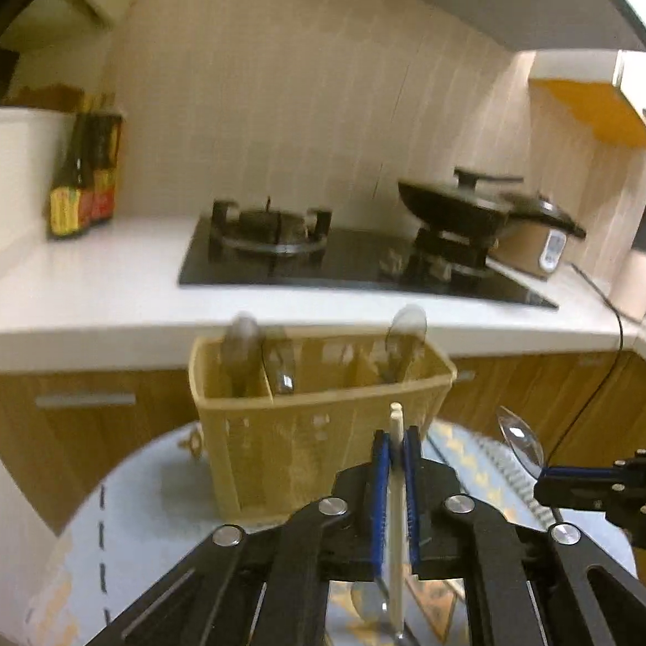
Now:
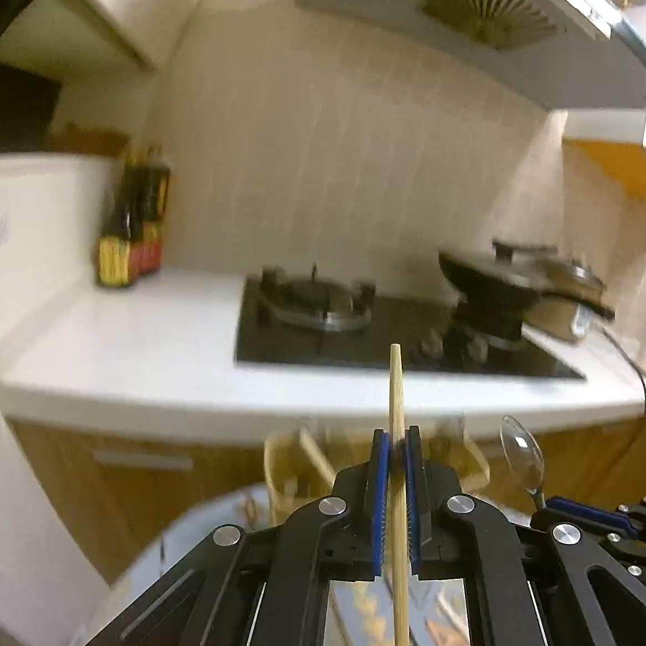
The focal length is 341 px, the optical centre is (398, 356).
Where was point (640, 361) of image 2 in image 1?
[613, 299]
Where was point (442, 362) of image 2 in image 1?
[401, 280]
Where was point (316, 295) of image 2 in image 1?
[269, 221]
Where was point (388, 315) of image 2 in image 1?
[344, 243]
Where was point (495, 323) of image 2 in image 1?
[459, 249]
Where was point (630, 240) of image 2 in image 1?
[599, 182]
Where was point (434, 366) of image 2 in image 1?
[394, 285]
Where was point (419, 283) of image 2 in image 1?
[379, 219]
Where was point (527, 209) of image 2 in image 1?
[492, 146]
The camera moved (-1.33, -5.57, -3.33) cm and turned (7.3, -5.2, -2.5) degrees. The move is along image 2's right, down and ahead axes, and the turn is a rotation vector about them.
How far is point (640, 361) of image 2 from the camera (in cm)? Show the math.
In image 1: (613, 299)
Lens distortion: too large to triangulate
Estimated depth ~ 95.1 cm
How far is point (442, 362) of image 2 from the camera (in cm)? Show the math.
In image 1: (401, 280)
Lens distortion: small
Corrected for the turn = (401, 280) rotated by (-7.3, 5.2, 2.5) degrees = (434, 325)
Parallax in y = 325 - 362 = -37 px
Pixels from centre = 325 - 356 = -31 px
Depth = (focal length * move down - pixels from centre * move ahead) / parallax = (341 * (-5.57) - (-31) * (-3.33)) / (-37) = (-1899.37 - 103.23) / (-37) = -2002.6 / (-37) = 54.1 cm
